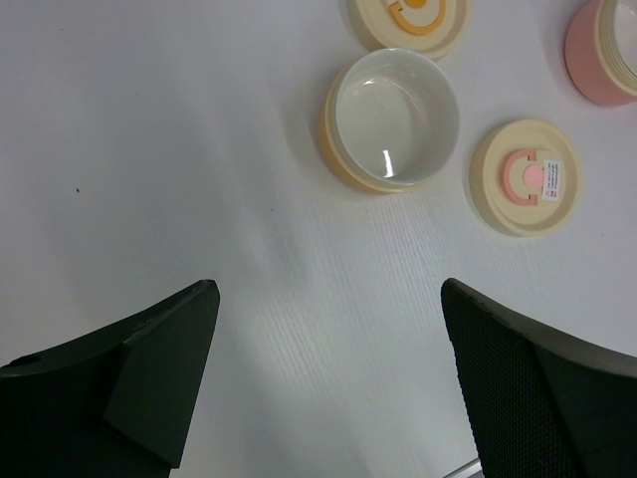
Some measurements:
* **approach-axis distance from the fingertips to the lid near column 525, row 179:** 0.205 metres
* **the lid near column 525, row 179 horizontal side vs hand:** right
